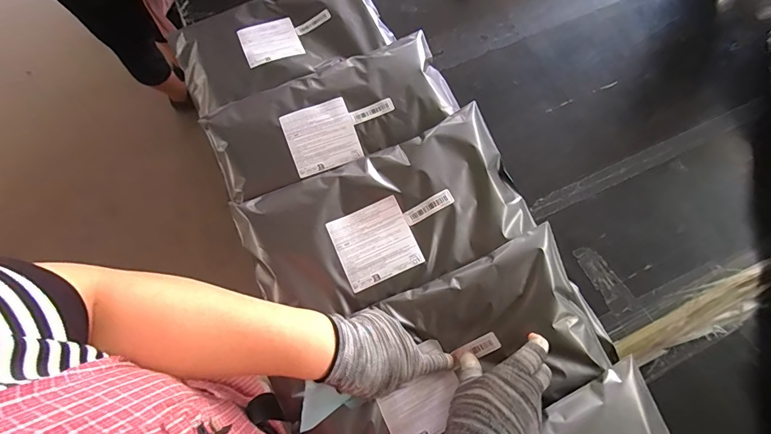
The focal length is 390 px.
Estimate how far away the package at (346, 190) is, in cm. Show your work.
Edge pixels: (256, 276), (505, 169)
Physical size ≈ 36.2 cm
Size in the image = √((505 − 256)² + (276 − 169)²) = 271 px
Depth = focal length × physical size / size in the image = 390 × 36.2 / 271 = 52.1 cm
